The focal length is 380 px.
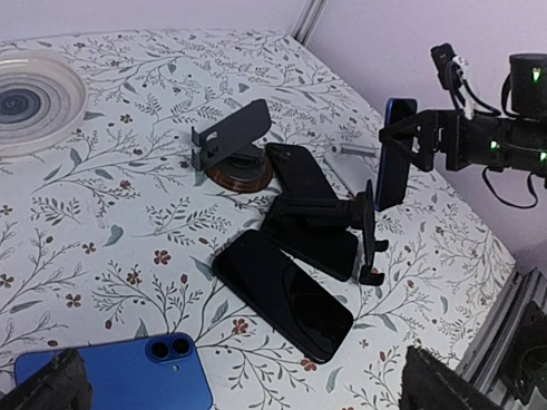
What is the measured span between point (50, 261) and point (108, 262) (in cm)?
5.3

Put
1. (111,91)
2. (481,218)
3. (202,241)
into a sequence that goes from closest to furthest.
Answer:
(202,241) < (111,91) < (481,218)

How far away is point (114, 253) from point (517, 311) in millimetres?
571

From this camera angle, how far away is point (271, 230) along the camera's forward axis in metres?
0.404

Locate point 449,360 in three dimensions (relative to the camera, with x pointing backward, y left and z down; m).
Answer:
(-0.394, -0.209, 0.184)

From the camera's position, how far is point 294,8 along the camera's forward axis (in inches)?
31.28

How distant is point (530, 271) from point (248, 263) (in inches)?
22.69

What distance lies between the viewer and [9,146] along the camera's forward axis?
0.312 metres

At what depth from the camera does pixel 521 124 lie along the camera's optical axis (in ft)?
1.111

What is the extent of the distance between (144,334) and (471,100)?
16.06 inches

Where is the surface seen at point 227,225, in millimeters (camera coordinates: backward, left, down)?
(-398, 48, 22)

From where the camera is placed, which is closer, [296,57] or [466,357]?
[466,357]

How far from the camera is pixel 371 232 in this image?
0.408 m

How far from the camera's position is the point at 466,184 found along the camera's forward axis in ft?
2.215

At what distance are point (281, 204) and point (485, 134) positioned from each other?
23.9 cm

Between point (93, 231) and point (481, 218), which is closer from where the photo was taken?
point (93, 231)

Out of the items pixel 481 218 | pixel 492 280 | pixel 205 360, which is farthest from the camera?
pixel 481 218

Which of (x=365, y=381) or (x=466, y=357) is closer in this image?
(x=365, y=381)

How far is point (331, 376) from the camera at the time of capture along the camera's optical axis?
32.9 cm

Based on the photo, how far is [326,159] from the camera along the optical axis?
0.540m

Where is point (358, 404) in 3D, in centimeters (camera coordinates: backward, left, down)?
(-31.8, -8.2, 18.7)

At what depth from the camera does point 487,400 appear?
68 mm

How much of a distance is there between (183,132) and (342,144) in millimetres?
227
